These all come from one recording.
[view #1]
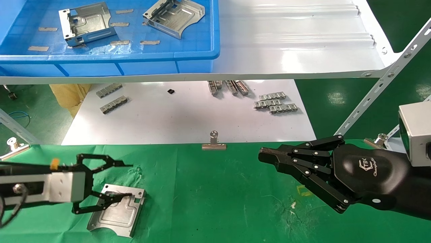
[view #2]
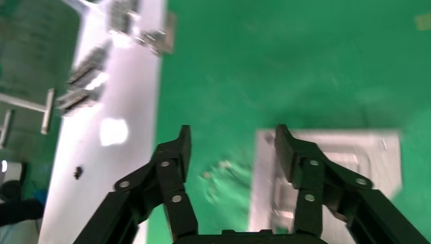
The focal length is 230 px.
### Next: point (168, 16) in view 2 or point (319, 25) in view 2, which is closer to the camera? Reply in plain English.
It's point (319, 25) in view 2.

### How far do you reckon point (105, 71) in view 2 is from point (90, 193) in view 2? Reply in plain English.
Best guess: 12.8 in.

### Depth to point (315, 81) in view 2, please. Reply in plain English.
It's about 9.1 in away.

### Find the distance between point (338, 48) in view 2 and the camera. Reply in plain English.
9.1 in.

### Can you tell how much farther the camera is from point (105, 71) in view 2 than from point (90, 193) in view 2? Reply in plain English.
I'd say 3.8 in.

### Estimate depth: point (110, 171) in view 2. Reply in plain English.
Its depth is about 20.2 in.

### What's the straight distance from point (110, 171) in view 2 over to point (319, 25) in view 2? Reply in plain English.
About 19.4 in.

